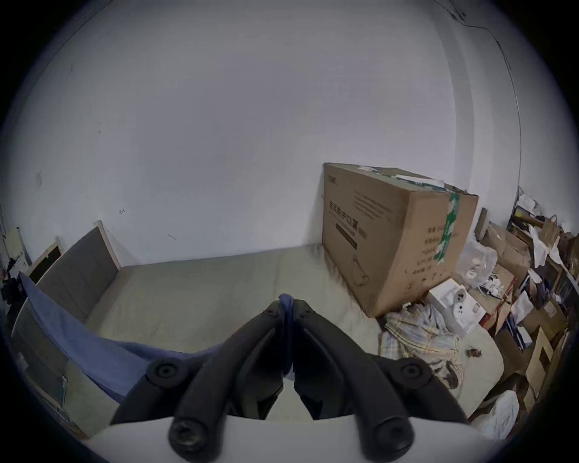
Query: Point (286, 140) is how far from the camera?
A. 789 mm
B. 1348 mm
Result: A
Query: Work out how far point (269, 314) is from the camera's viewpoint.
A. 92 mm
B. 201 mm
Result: A
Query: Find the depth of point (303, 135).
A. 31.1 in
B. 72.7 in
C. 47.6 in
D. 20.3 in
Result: A
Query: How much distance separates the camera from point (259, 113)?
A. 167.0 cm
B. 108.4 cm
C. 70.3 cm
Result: C
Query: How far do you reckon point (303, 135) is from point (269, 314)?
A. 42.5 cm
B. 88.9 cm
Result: B
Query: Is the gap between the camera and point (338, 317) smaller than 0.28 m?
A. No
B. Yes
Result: A
